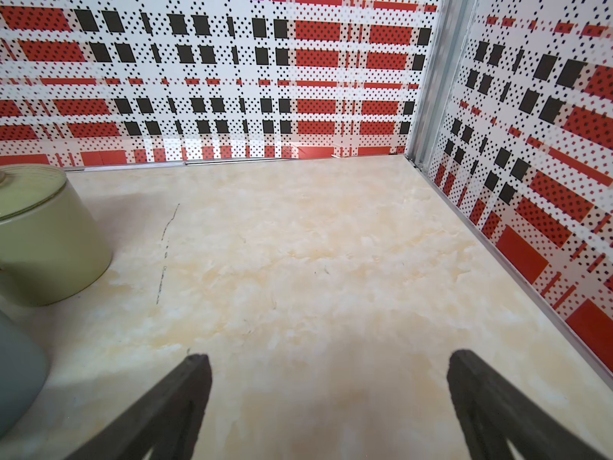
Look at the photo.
Prompt: I need to know: is the spot at 248,266 over 60 cm from the camera?
1: Yes
2: No
Response: 2

Prompt: In terms of distance from the camera, by what margin does the spot at 603,235 exceed the spot at 431,428?
1: 3 cm
2: 6 cm
Response: 2

Prompt: Could you estimate how far the spot at 524,52 is from the camera?
1: 29 cm
2: 6 cm
3: 14 cm
Response: 1

Prompt: Find the distance between the spot at 196,431 and the camera.
1: 10 cm
2: 37 cm
3: 19 cm
4: 72 cm
Response: 1

